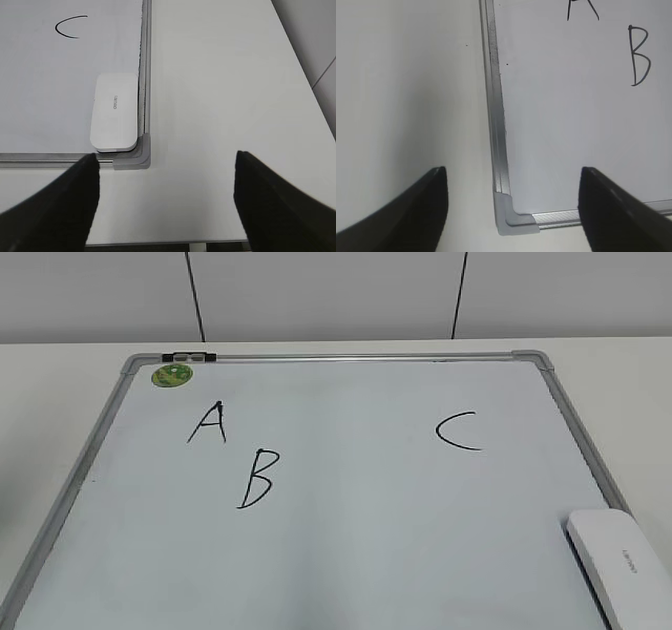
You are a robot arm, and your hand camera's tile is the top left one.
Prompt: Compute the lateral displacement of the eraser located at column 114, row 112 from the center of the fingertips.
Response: It's 6.7 centimetres left.

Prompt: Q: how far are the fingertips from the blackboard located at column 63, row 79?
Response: The blackboard located at column 63, row 79 is 34.9 centimetres away.

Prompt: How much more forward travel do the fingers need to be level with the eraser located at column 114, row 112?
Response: 22.2 centimetres in the pointing direction.

